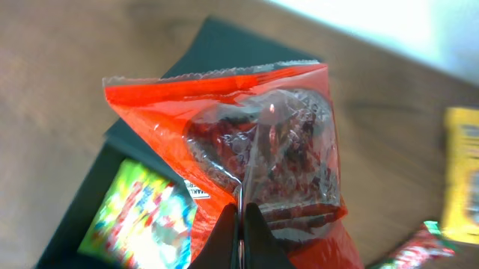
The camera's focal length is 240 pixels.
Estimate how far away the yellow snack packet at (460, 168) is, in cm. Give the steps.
True size: about 16.8 cm
Edges: (460, 107), (460, 241)
Apparent size = 241 - 107 = 134 px
Depth = focal length * true size / apparent size = 240 * 16.8 / 134 = 30.1 cm
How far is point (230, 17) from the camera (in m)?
0.395
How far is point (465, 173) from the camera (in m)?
0.292
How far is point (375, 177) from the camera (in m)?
0.328
